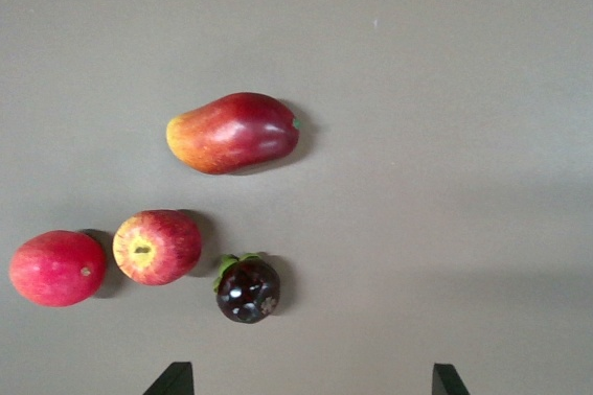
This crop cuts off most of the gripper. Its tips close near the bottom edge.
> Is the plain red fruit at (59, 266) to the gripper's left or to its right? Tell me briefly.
Should be left.
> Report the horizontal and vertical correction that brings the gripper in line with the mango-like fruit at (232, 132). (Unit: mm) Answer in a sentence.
Move 77 mm left and 129 mm up to align with the mango-like fruit at (232, 132).
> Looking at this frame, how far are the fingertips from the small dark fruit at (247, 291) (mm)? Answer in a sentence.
Distance is 208 mm.
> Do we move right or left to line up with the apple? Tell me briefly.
My answer: left.
